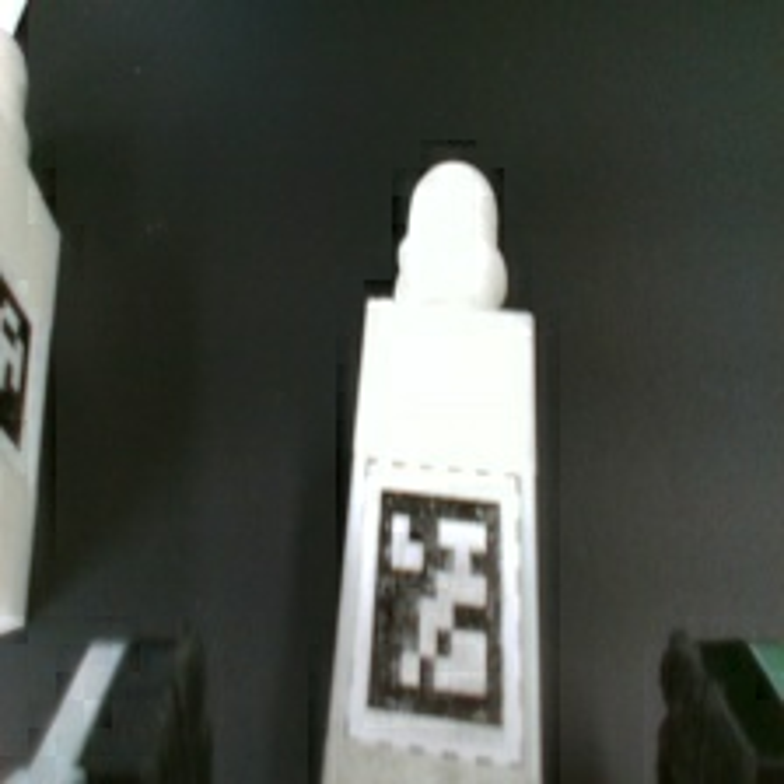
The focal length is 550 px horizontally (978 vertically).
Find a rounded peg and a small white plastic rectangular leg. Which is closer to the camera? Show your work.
Rounded peg: pixel (449, 229), depth ≈ 11.5 cm
Small white plastic rectangular leg: pixel (439, 491), depth ≈ 9.0 cm
Compare the depths: 9.0 < 11.5
Closer: small white plastic rectangular leg
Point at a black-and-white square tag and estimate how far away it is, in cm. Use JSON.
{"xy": [439, 603], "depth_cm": 8.5}
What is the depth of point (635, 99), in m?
0.159
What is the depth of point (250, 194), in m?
0.153
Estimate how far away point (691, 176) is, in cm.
14.9
